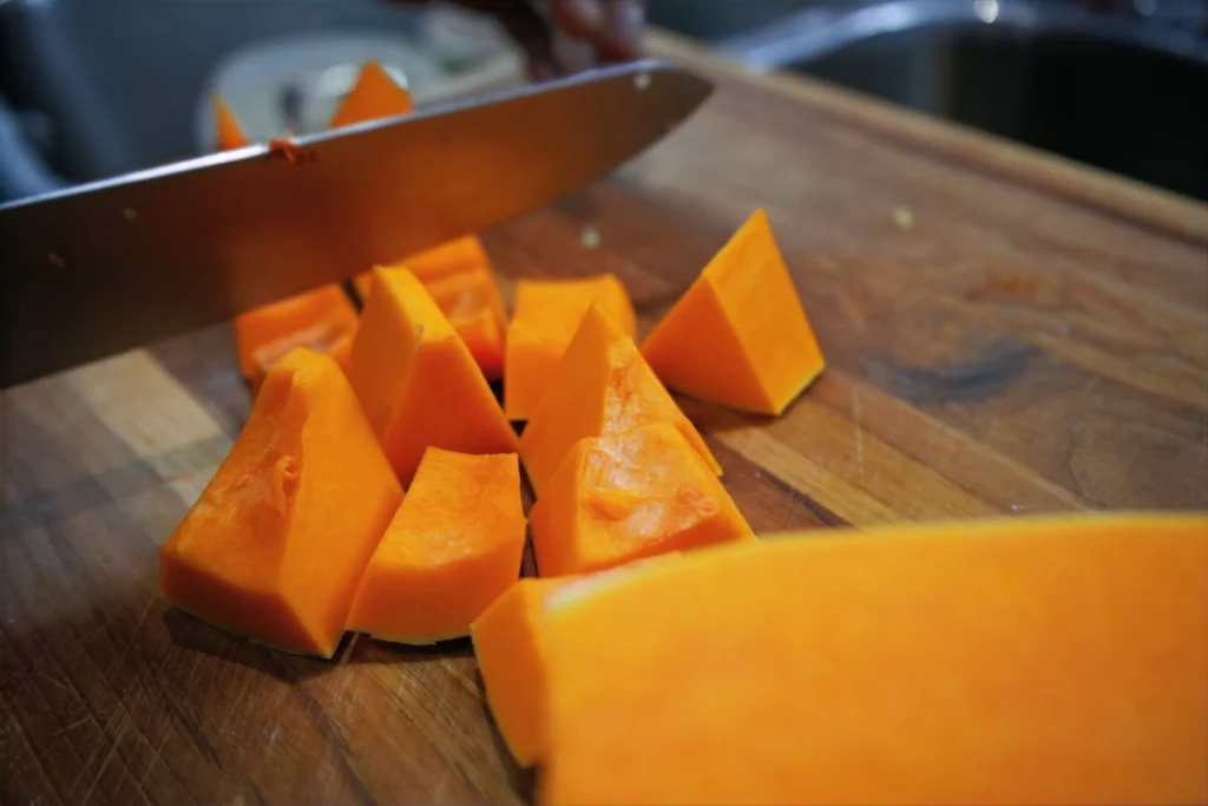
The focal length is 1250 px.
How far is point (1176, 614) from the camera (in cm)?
18.2
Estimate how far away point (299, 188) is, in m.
0.26
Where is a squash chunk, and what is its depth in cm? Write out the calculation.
Location: (286, 515)
Edges: (242, 634), (339, 367)
Span in the image = √((339 - 242)² + (634 - 367)²) = 284 px
Physical span ≈ 5.0 cm
Depth = focal length × physical span / span in the image = 1250 × 5.0 / 284 = 22.0 cm
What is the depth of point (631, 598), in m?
0.17
